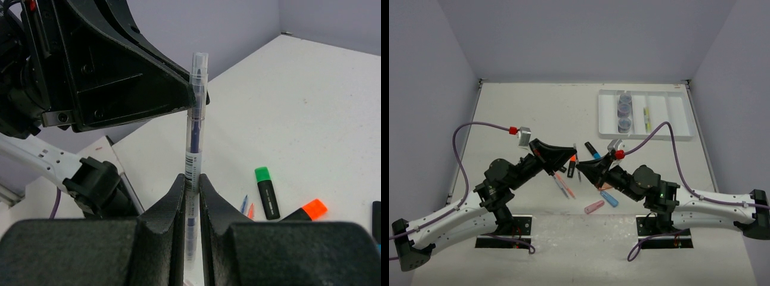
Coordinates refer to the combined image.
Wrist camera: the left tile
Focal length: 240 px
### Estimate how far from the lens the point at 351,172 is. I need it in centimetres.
41.7

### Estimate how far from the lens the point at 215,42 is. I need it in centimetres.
75.6

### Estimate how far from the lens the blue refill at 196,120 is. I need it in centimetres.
12.6

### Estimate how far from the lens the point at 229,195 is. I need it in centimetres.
46.3

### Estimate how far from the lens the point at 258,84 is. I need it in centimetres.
67.2

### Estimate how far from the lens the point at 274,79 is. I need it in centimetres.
66.8

